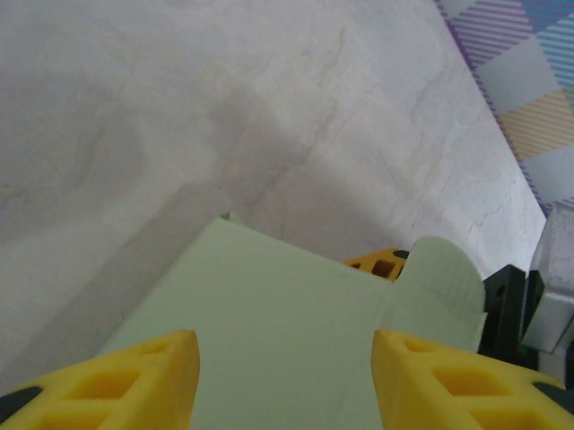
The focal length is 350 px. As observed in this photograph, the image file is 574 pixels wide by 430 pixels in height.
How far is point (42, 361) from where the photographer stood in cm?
17.5

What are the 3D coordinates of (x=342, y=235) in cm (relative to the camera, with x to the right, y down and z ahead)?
(5.3, 1.7, 30.8)

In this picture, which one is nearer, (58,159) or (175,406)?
(175,406)

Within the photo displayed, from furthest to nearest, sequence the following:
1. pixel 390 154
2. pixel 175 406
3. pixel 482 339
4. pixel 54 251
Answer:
pixel 390 154 > pixel 54 251 > pixel 482 339 > pixel 175 406

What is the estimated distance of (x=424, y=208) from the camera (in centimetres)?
38.4

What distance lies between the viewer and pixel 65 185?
0.650 ft

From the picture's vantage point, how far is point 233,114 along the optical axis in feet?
0.895

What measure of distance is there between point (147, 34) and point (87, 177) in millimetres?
116

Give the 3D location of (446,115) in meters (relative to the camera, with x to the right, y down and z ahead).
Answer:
(0.215, -0.132, 0.457)

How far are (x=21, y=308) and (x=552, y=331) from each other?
0.745 feet

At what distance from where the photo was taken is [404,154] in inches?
15.23

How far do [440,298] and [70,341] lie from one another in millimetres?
190

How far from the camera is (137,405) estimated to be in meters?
0.058

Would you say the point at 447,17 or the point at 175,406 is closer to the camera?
the point at 175,406

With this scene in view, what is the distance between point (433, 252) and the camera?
0.182 m

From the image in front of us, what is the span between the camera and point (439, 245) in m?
0.184

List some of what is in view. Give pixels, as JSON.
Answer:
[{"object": "paper box", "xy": [269, 331]}]

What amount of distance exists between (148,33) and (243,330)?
0.214 m
